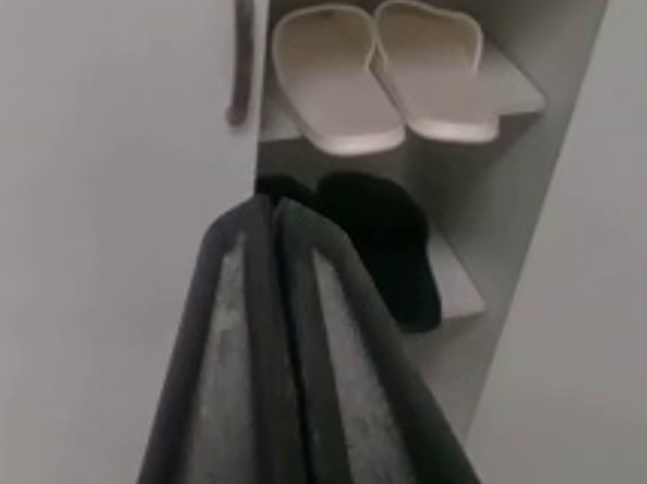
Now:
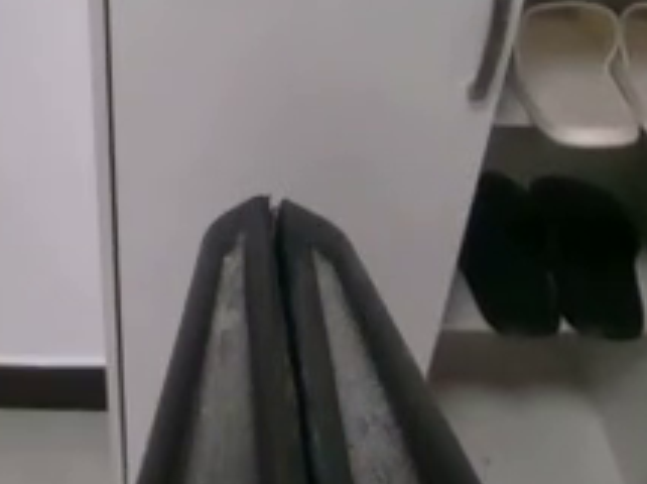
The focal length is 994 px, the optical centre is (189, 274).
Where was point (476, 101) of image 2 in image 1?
[236, 125]
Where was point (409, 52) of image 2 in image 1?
[158, 84]
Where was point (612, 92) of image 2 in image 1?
[375, 93]
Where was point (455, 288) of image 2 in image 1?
hidden
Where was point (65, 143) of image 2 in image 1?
out of view
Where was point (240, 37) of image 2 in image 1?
out of view
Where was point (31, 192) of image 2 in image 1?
out of view
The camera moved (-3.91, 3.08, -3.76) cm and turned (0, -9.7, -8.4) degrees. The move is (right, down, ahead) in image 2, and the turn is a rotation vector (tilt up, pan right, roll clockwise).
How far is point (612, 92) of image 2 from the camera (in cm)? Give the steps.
Same point in image 1: (375, 93)
Lens distortion: small
Without the rotation = (375, 93) rotated by (0, 9.7, 8.4) degrees = (582, 127)
Parallax in y = 127 − 92 = 35 px
Pixels from centre = 127 − 274 = -147 px
Depth = (focal length × move down − pixels from centre × move ahead) / parallax = (994 × 3.08 − (-147) × (-3.76)) / 35 = (3061.52 − 552.72) / 35 = 2508.8 / 35 = 71.7 cm
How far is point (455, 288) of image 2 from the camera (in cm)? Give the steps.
Same point in image 1: hidden, so can't triangulate
Depth ≈ 86.6 cm
